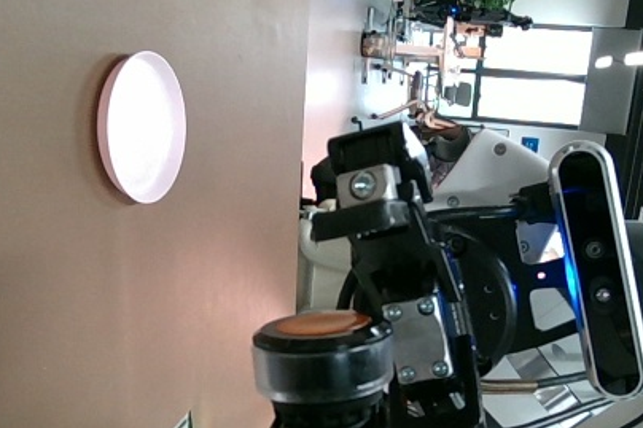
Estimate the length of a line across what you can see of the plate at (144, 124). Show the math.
Physical span ≈ 18.6 cm
Edge pixels: (141, 51), (141, 202)
Apparent span = 202 - 51 = 151 px
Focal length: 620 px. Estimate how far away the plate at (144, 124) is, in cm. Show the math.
Depth = focal length × physical span / apparent span = 620 × 18.6 / 151 = 76.4 cm
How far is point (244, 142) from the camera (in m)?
1.15
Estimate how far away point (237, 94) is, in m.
1.09
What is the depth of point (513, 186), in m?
0.29
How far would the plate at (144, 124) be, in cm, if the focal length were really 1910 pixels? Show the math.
Depth = focal length × physical span / apparent span = 1910 × 18.6 / 151 = 235.3 cm
